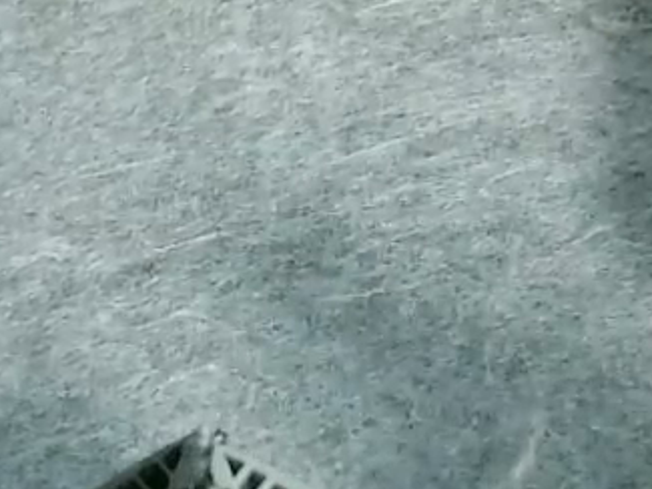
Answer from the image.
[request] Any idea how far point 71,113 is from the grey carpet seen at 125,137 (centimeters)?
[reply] Approx. 1.7 centimeters.
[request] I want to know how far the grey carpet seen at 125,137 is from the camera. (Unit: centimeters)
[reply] Approx. 22.6 centimeters.
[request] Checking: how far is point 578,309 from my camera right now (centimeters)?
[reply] Approx. 19.7 centimeters.
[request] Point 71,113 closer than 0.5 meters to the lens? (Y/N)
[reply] Y.
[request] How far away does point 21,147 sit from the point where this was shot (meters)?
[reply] Approx. 0.227 meters.
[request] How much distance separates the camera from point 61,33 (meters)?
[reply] Approx. 0.243 meters.
